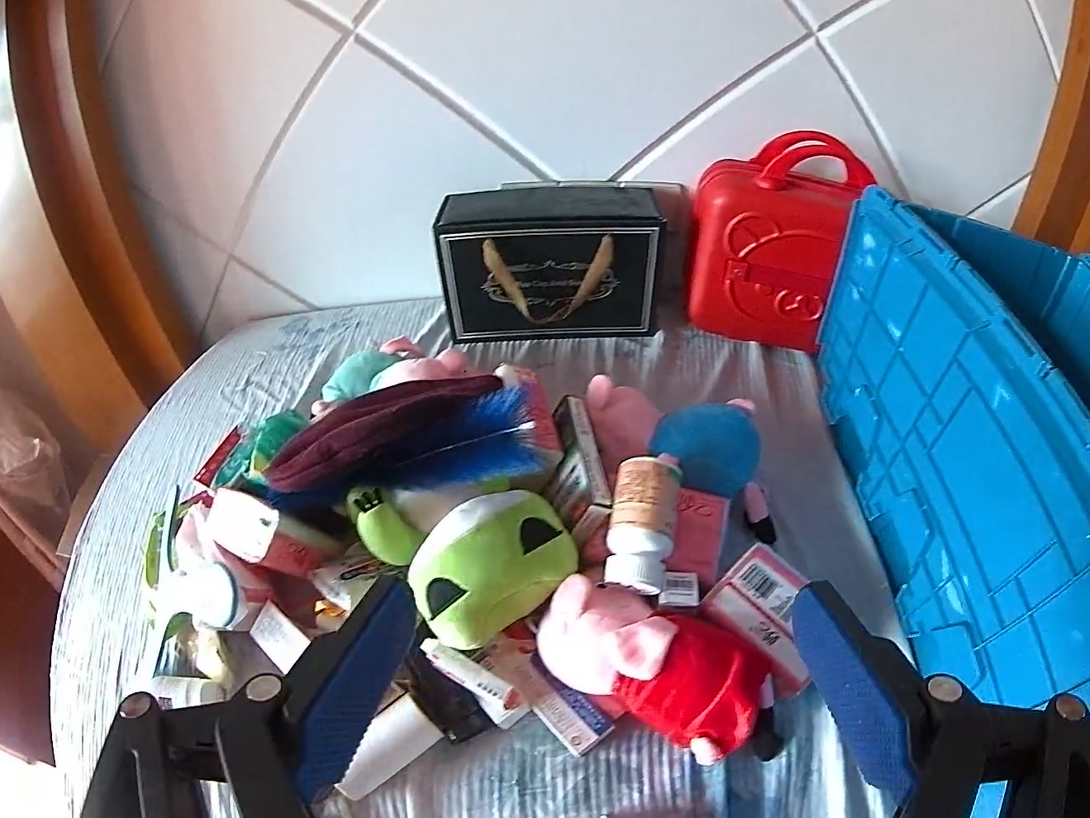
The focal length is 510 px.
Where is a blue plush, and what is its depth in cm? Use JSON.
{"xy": [708, 453], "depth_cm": 46.9}
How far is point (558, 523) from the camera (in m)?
0.41
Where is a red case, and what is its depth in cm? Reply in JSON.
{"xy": [766, 246], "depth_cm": 57.6}
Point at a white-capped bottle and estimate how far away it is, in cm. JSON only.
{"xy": [642, 519], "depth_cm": 39.1}
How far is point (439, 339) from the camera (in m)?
0.68
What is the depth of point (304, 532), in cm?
39.4
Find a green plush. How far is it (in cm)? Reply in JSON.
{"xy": [489, 569], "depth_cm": 36.7}
